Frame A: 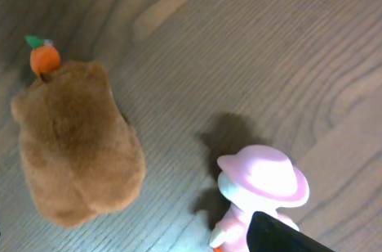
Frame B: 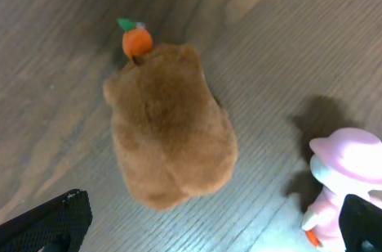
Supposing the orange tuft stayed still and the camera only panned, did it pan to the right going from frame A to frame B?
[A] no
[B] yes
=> [A]
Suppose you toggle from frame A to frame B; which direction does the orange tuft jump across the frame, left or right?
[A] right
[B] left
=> [A]
